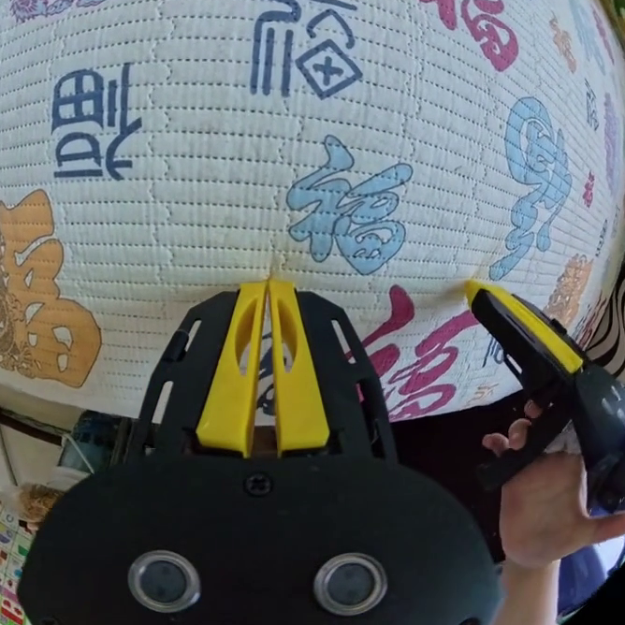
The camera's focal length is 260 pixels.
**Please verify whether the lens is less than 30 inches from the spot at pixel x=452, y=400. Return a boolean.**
true

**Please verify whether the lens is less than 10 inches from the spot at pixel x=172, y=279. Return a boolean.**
true

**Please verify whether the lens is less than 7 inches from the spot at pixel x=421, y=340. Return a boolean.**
false

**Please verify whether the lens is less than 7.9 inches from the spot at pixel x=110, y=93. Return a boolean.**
true

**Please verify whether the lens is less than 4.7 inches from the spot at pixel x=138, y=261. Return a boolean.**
false

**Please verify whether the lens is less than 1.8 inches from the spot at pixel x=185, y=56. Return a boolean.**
false

